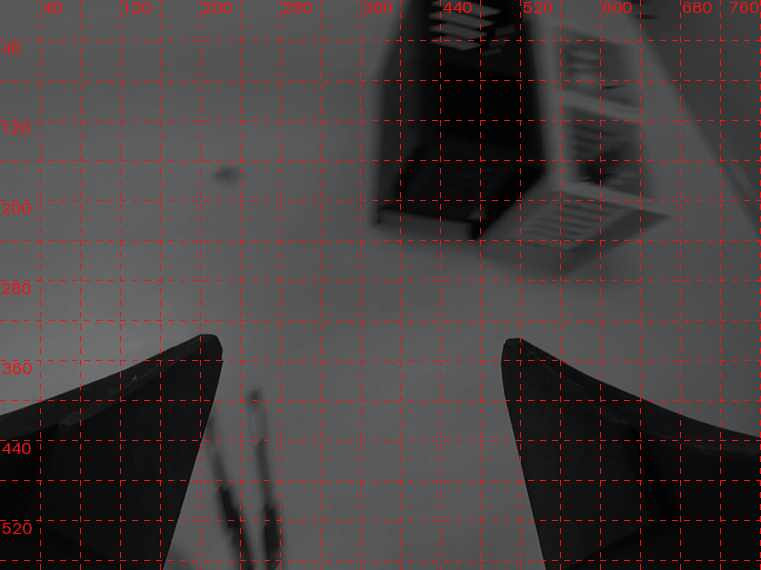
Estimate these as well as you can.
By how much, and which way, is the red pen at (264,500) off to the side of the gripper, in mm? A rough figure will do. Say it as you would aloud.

Seventy-seven millimetres left

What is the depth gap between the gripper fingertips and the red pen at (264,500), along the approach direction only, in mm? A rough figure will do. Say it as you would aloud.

Sixteen millimetres

